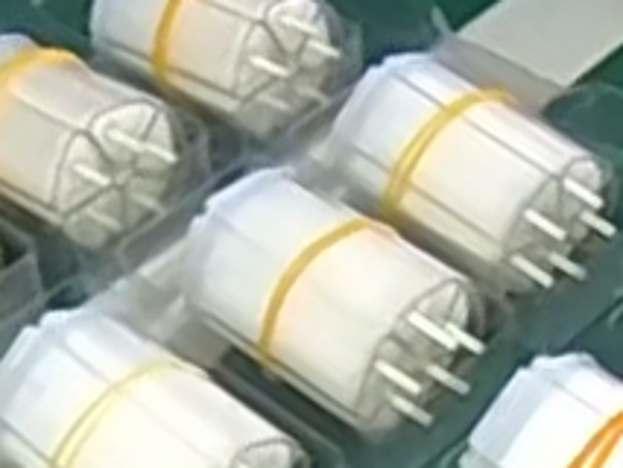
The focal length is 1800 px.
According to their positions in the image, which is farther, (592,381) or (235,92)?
(235,92)

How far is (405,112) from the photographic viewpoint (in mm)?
410

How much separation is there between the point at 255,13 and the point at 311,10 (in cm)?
1.5

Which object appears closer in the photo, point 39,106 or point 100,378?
point 100,378

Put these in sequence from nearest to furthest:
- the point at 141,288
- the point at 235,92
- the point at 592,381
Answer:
1. the point at 592,381
2. the point at 141,288
3. the point at 235,92

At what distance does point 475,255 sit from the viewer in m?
0.390

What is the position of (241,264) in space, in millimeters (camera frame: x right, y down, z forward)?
(-15, 7, 385)

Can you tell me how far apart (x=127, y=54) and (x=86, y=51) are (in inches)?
0.56

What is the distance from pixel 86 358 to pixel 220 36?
11.5 cm

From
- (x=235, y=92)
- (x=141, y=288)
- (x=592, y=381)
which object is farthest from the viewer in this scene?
(x=235, y=92)

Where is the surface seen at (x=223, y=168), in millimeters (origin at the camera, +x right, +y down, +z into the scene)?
(-21, -15, 426)

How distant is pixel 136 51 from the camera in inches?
18.20

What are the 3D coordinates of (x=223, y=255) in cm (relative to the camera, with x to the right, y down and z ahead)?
(-1.9, 0.5, 38.6)

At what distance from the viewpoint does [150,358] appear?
1.193ft

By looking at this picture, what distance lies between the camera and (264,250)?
1.261 ft

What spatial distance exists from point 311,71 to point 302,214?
2.97 inches

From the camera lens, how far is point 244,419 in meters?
0.355

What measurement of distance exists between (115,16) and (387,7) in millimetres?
70

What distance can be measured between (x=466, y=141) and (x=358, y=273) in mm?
47

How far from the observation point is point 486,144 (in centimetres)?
39.5

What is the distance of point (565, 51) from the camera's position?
1.650 feet

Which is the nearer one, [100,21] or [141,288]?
[141,288]

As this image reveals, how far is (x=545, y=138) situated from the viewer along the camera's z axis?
1.305ft
